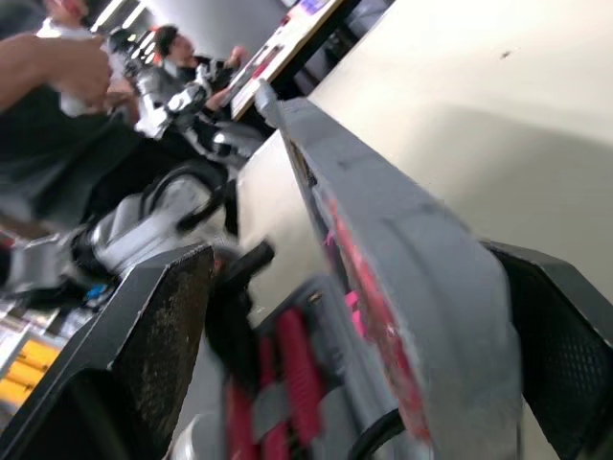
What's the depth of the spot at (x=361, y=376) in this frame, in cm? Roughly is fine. About 20 cm.
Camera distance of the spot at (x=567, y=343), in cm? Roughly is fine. That's 6 cm.
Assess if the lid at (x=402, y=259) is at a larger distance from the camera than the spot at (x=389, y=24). No
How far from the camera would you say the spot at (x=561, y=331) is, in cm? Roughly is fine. About 6 cm.
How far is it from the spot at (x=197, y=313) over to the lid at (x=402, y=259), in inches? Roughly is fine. Somewhere around 2 in.
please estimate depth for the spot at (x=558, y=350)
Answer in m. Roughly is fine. Somewhere near 0.06 m.
